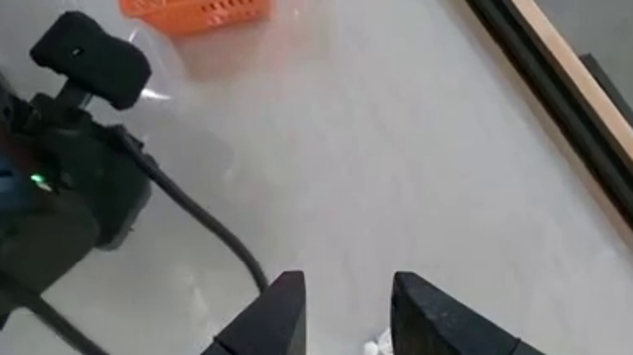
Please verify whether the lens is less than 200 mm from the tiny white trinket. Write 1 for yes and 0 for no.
0
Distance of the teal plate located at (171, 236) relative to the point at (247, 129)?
I don't see any teal plate in this image.
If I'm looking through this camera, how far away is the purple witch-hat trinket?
I can't answer that: there isn't a purple witch-hat trinket in the photo.
